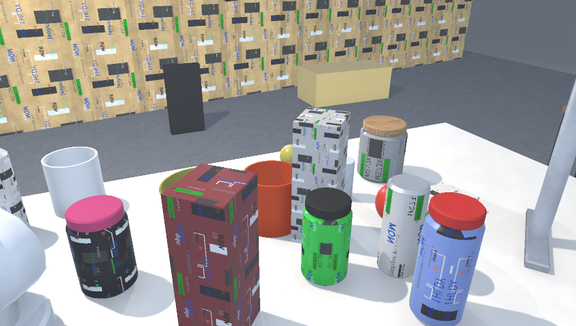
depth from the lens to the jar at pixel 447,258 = 43.2 cm
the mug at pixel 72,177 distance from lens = 64.3 cm
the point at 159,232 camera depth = 64.2 cm
